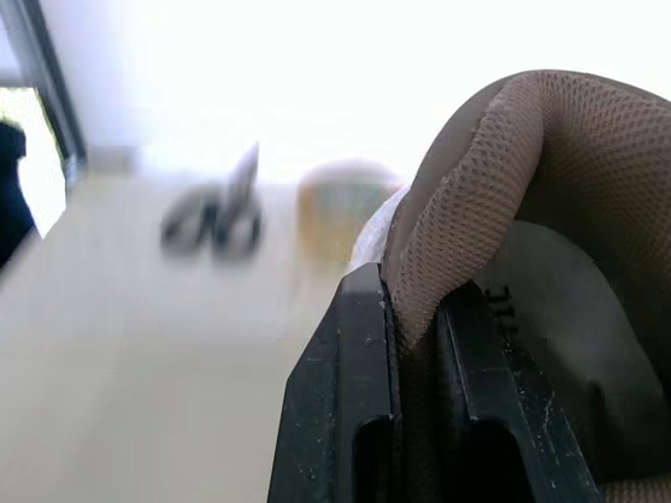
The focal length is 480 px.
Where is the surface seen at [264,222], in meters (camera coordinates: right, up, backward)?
(-0.062, 0.026, -0.419)

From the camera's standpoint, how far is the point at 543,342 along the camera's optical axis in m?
0.102

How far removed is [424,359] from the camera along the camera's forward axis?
72 mm

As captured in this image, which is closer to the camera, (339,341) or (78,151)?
(339,341)

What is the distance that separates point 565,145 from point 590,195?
0.42 inches

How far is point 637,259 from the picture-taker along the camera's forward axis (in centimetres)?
8.0

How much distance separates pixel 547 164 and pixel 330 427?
0.187ft

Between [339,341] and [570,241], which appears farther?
[570,241]

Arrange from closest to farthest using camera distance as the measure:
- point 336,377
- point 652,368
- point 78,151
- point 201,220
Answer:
point 336,377, point 652,368, point 201,220, point 78,151

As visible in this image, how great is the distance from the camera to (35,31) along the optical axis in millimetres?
543

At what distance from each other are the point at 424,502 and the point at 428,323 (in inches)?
1.03

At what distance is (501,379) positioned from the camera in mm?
61

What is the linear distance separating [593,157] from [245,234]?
13.95 inches

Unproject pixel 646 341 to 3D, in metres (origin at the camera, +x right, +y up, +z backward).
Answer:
(0.064, -0.019, -0.095)

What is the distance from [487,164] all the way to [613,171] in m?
0.023

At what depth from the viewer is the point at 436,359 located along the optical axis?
0.235ft

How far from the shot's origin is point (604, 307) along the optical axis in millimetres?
99

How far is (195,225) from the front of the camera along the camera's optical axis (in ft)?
1.361

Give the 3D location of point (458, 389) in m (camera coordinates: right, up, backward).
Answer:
(0.016, -0.018, -0.062)

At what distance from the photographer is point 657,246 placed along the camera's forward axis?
0.074m

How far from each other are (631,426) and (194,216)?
15.20 inches

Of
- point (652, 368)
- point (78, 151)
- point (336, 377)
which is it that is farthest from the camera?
point (78, 151)

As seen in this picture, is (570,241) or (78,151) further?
(78,151)
